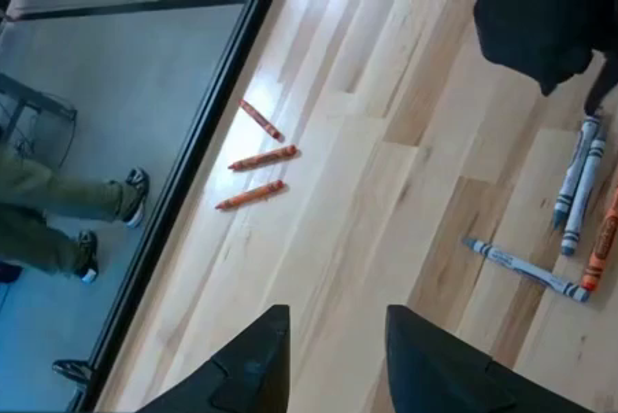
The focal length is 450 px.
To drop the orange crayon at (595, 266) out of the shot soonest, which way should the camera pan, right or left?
left
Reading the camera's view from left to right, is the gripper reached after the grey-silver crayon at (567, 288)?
no
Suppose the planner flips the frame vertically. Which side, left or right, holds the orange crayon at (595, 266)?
right
